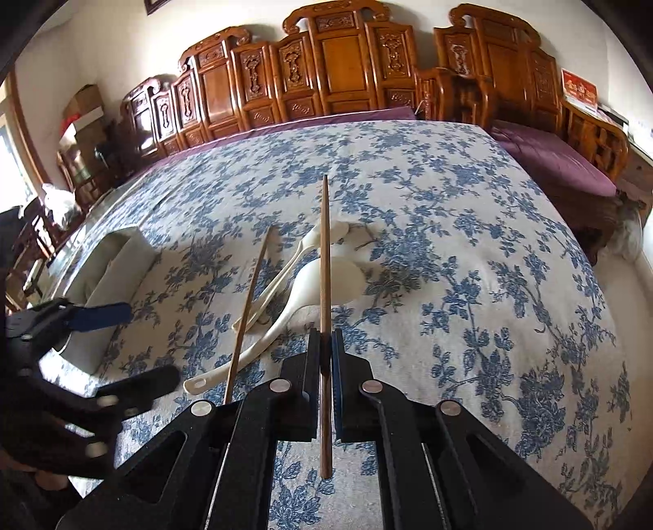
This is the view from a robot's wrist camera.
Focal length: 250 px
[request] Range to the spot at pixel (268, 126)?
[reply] 109.2 centimetres
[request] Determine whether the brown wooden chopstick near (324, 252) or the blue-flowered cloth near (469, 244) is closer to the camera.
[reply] the brown wooden chopstick
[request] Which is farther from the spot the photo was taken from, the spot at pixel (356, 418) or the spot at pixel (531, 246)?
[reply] the spot at pixel (531, 246)
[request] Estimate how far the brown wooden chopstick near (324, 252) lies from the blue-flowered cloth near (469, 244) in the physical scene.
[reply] 15.3 centimetres
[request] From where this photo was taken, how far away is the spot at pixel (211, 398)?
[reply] 16.1 centimetres
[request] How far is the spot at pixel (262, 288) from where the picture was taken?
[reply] 22.5 centimetres
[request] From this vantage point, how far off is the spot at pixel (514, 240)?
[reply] 20.7 centimetres
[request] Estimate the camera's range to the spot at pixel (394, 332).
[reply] 17.4 centimetres
